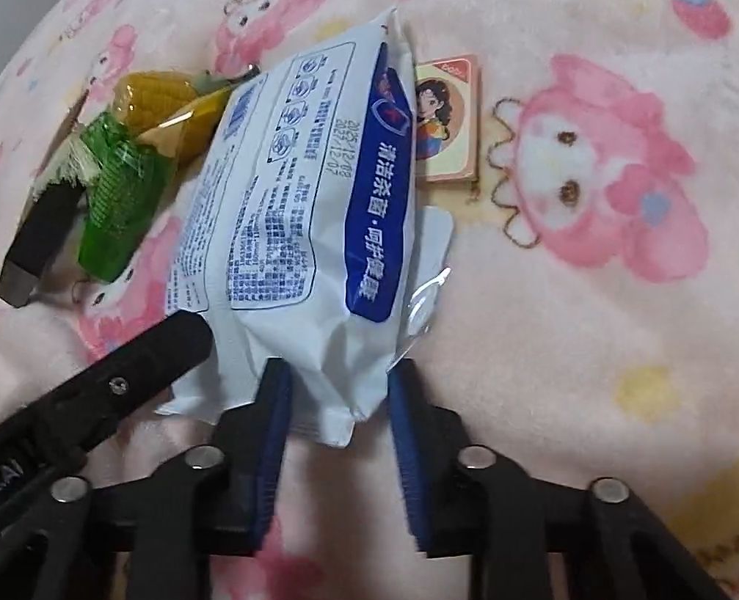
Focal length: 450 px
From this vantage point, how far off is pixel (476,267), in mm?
128 mm.
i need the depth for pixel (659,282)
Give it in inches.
4.1 in.
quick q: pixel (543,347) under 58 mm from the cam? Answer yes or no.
No.
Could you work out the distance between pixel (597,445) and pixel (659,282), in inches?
1.8 in.
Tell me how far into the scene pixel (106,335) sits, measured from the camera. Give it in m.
0.174 m.
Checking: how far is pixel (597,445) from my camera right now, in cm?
9.9 cm.
